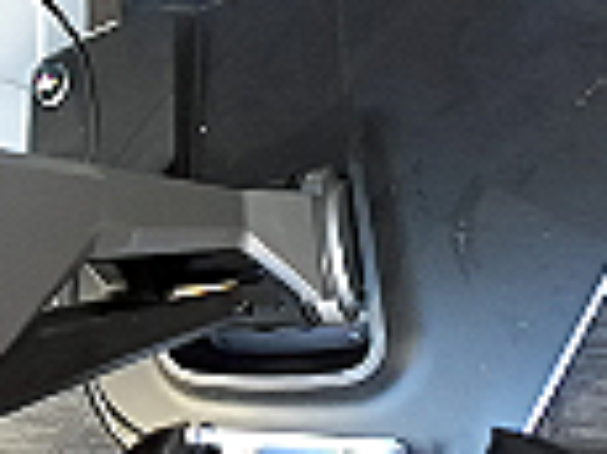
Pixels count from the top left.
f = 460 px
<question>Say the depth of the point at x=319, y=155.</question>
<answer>Approximately 45.2 centimetres.</answer>
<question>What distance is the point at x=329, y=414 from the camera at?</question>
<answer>Its depth is about 39.6 centimetres.</answer>
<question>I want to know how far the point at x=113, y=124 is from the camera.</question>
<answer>It's 51.4 centimetres away.</answer>
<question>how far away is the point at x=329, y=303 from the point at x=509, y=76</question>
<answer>I'd say 23.2 centimetres.</answer>
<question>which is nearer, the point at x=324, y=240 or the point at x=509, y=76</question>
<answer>Going with the point at x=324, y=240.</answer>
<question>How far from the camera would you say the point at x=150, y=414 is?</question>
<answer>About 45.2 centimetres from the camera.</answer>
